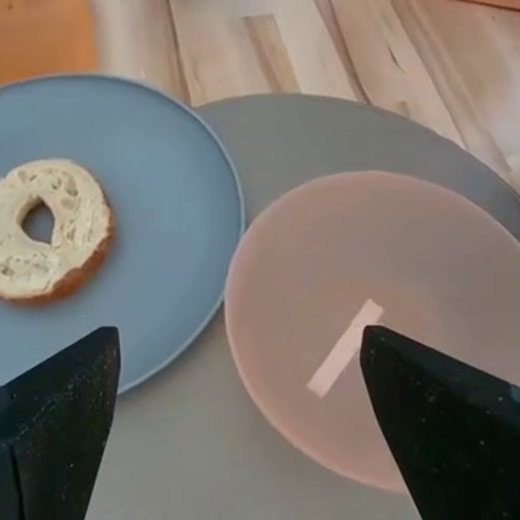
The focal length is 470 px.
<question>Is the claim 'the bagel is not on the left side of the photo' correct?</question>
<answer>no</answer>
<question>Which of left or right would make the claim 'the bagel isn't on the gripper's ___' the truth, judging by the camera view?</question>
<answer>right</answer>
